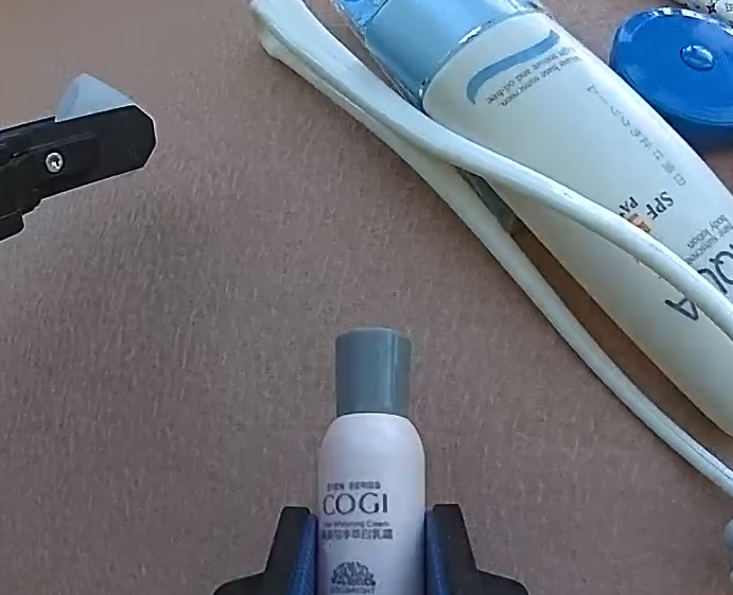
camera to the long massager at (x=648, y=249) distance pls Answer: 12 cm
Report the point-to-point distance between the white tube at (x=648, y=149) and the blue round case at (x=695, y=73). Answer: 4 cm
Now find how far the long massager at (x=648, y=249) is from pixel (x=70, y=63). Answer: 26 cm
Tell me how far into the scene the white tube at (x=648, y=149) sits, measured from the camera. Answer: 14 cm
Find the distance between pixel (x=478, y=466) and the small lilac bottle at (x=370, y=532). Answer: 5 cm
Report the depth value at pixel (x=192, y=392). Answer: 18 cm
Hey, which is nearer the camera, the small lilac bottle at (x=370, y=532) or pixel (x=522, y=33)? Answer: The small lilac bottle at (x=370, y=532)
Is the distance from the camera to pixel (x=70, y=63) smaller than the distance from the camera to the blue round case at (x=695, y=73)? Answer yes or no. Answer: No
